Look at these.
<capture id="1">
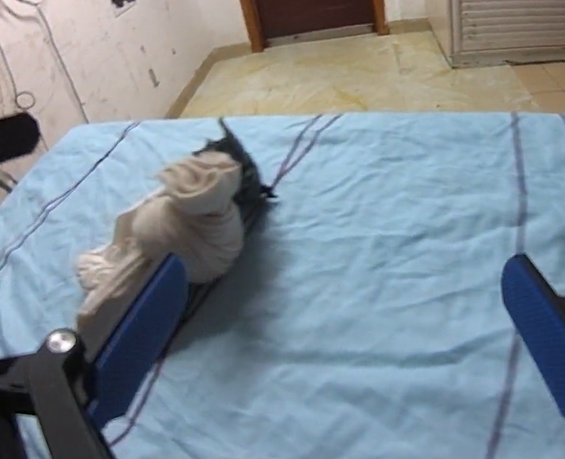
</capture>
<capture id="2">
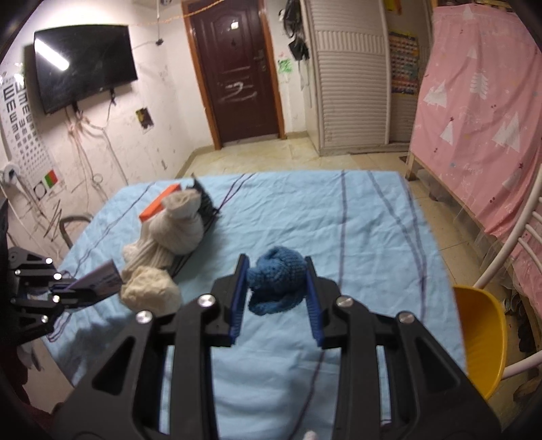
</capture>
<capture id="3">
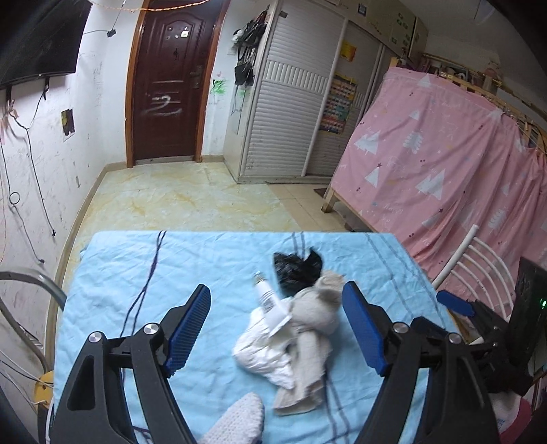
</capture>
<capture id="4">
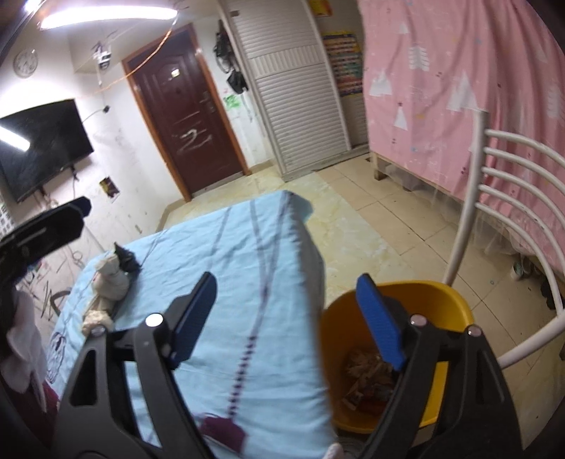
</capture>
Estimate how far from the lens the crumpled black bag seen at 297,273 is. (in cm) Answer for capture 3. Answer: 24.0cm
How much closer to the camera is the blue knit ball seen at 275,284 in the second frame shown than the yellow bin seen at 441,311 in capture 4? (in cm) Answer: 15.3cm
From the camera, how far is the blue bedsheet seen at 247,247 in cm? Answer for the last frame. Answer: 27.3cm
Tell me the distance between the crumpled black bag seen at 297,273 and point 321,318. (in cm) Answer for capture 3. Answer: 6.6cm
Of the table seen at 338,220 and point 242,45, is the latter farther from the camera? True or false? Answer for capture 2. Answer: true
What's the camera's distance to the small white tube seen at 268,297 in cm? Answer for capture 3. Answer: 21.3cm
